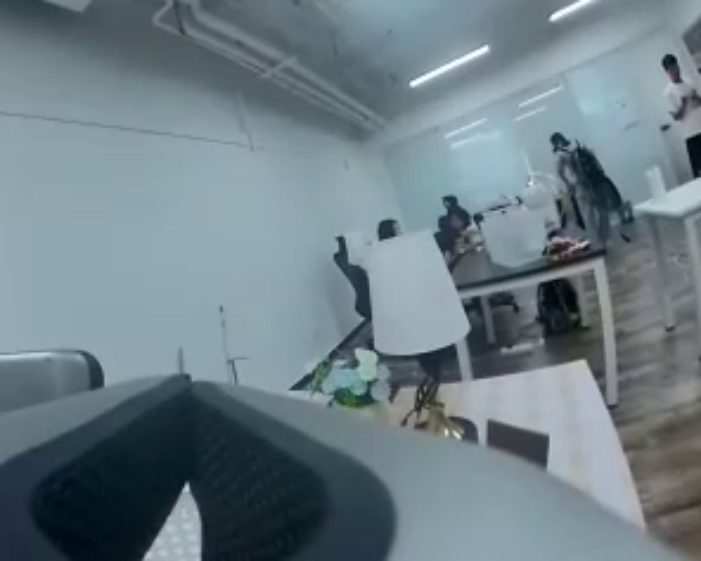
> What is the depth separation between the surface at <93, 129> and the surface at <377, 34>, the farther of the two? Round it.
3.1 m
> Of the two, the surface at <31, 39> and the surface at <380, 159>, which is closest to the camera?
The surface at <31, 39>
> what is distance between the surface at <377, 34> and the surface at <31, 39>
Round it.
4.6 m
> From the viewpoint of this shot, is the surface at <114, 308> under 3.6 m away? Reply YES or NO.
YES
